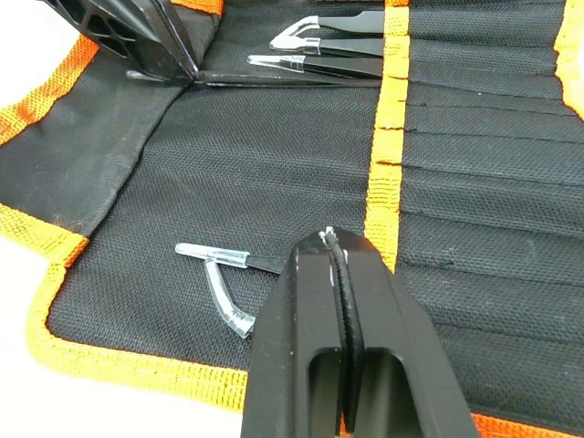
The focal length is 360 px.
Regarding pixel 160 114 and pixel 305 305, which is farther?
pixel 160 114

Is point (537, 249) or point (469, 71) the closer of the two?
point (537, 249)

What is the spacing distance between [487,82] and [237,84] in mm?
97

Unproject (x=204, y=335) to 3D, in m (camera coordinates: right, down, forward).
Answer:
(-0.023, 0.032, 0.094)

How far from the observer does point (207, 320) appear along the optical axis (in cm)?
9.6

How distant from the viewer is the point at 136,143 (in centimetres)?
13.2

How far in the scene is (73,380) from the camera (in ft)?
0.295

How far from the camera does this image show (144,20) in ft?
0.442

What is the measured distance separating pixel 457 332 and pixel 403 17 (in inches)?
5.02

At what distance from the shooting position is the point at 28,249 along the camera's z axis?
4.31 inches

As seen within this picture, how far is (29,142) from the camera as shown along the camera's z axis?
139mm

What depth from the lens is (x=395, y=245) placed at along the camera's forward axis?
100 mm

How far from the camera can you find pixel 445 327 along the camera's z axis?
0.286 ft

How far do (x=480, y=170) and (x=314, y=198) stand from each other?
2.01 inches

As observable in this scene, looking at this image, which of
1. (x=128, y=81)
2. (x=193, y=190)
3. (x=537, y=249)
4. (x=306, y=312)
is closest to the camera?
(x=306, y=312)

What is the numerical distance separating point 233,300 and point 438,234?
0.198 feet

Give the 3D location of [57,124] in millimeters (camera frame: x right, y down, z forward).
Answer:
(-97, -37, 144)

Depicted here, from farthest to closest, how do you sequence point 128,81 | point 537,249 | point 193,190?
point 128,81, point 193,190, point 537,249

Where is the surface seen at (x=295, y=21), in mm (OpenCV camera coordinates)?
(1, -91, 166)

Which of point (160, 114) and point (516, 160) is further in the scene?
point (160, 114)

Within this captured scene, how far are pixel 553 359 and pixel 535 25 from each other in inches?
5.06

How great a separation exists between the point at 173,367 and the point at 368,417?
5.1 cm

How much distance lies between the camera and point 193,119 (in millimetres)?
136
